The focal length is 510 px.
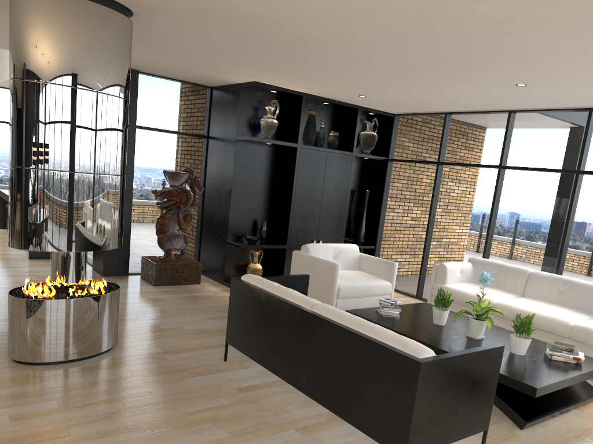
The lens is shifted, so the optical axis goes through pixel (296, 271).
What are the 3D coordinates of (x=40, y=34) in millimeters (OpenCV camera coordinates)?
(-1720, -1590, 3438)

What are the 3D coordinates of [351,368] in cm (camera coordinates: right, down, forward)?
(34, 60, 314)

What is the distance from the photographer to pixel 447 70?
4690 millimetres

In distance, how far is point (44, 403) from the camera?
3.34m

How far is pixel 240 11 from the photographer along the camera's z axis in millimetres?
3633

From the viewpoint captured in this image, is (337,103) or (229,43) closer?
(229,43)

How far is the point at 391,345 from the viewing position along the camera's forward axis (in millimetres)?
2940

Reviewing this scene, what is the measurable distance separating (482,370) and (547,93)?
11.5 feet

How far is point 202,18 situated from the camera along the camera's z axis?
3.90 meters

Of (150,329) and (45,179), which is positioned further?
(150,329)

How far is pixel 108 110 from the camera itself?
3.83 meters

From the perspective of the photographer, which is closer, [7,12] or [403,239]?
[7,12]

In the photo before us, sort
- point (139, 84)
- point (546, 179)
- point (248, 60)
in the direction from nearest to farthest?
point (248, 60) → point (546, 179) → point (139, 84)

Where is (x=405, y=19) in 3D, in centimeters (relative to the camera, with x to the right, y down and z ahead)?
(72, -167, 340)

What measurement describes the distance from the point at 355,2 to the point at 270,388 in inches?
109

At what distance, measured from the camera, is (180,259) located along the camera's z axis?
7.13 meters

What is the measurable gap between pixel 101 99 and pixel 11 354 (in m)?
2.03

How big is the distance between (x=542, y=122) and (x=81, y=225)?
17.6 ft

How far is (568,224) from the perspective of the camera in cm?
594

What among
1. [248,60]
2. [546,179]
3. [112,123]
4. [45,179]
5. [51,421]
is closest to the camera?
[51,421]

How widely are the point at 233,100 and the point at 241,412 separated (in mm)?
4690

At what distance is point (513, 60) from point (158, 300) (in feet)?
14.4

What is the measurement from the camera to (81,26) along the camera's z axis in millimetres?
3550
